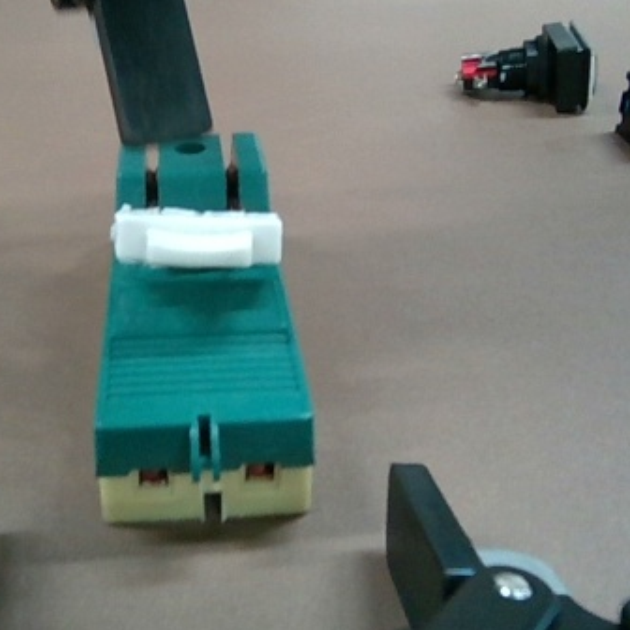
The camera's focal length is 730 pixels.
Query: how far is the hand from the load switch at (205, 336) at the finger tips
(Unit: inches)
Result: 1.5
